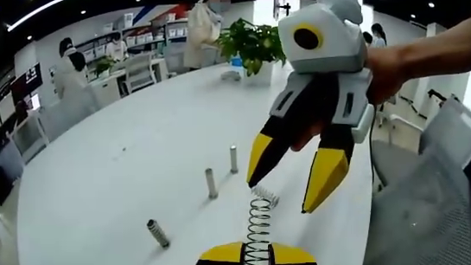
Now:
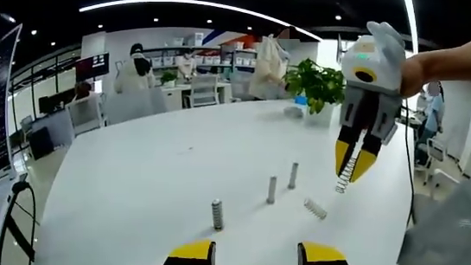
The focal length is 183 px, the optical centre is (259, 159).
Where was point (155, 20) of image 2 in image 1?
[83, 12]
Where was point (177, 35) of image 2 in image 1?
[106, 22]
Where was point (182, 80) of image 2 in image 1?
[116, 66]
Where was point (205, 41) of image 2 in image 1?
[135, 20]
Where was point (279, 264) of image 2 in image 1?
out of view
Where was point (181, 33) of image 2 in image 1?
[111, 18]
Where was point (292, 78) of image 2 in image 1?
[224, 41]
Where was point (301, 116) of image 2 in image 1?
[238, 79]
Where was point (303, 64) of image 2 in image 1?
[235, 25]
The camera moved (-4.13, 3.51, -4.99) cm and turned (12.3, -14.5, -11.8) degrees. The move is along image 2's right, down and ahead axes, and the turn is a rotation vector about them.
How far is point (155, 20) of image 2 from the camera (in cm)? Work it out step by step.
Match in image 1: (83, 12)
Lens distortion: too large to triangulate
Depth: about 349.6 cm
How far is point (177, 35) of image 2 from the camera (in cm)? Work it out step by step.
Match in image 1: (106, 22)
Lens distortion: too large to triangulate
Depth: about 417.3 cm
